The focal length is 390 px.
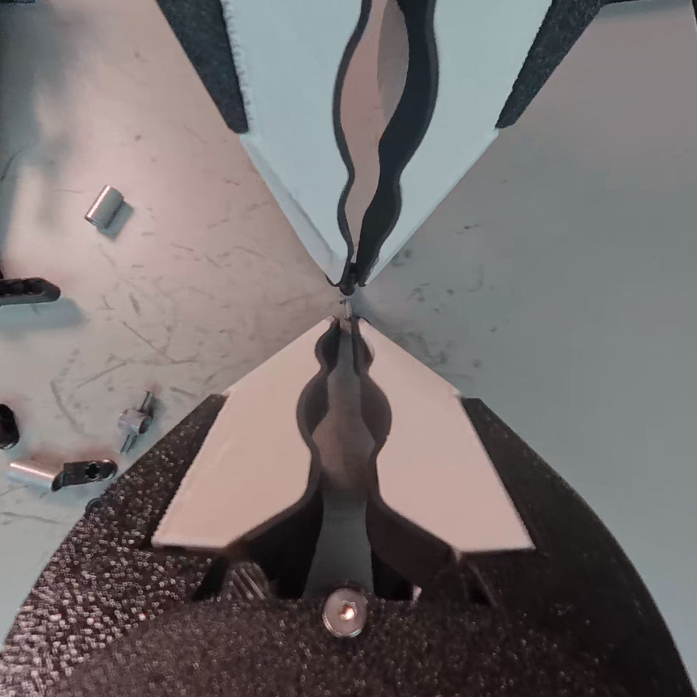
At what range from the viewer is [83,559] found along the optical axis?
6.0 centimetres

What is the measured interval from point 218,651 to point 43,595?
31 mm

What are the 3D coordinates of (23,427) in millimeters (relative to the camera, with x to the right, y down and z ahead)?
(-119, 30, 140)

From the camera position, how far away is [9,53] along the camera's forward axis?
18.3 centimetres

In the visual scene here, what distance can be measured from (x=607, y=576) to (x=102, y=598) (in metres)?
0.076

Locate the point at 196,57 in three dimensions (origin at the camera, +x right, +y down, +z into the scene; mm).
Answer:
(-28, -53, 74)

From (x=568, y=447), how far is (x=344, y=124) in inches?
6.66

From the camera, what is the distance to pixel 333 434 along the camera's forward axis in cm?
14.5

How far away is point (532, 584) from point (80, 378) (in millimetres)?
159

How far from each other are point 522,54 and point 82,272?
16.4cm

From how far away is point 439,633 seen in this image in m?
0.048

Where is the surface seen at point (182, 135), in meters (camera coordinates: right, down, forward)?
(-0.074, -0.094, 0.177)

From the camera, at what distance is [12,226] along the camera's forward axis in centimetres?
16.1

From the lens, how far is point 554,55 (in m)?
0.084

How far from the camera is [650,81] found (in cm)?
19.8

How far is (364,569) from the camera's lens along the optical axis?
13.3cm

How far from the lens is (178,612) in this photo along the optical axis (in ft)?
0.164
